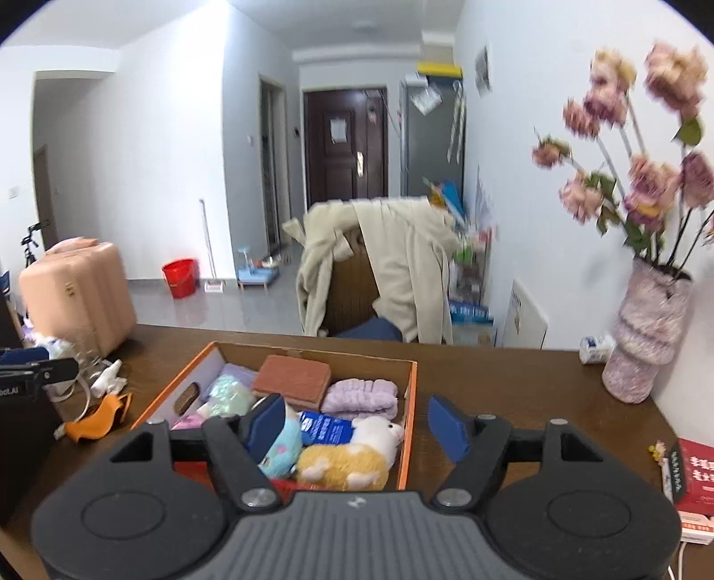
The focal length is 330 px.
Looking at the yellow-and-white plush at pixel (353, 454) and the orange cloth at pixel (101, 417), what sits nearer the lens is the yellow-and-white plush.
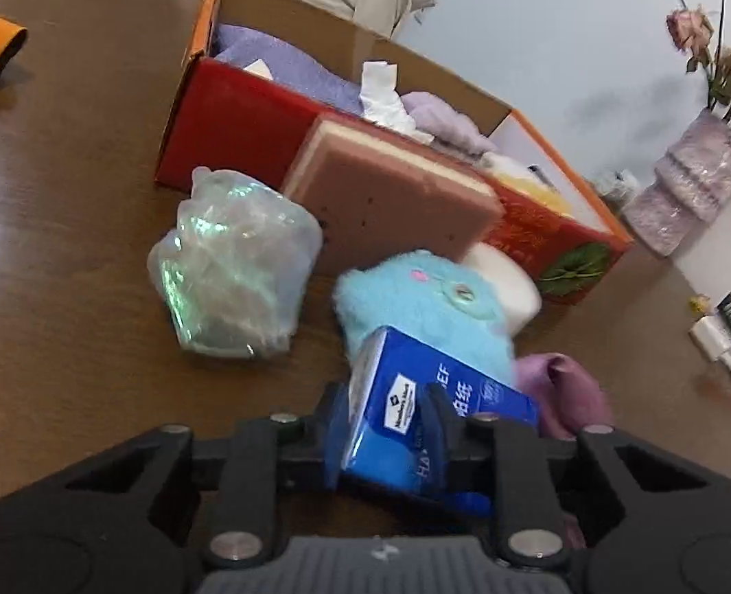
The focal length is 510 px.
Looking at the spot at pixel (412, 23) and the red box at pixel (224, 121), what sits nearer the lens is the red box at pixel (224, 121).
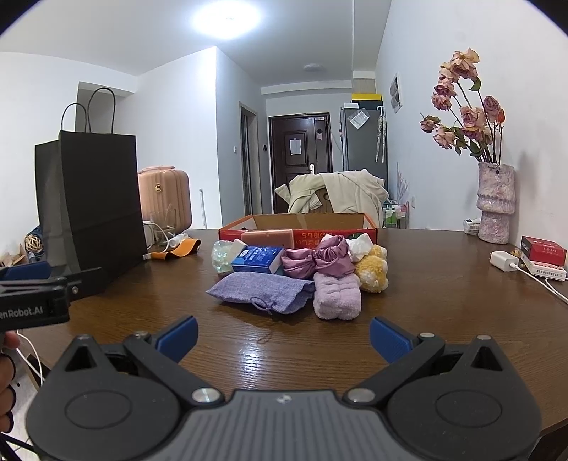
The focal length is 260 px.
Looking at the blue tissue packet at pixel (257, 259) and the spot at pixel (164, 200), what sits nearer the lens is the blue tissue packet at pixel (257, 259).
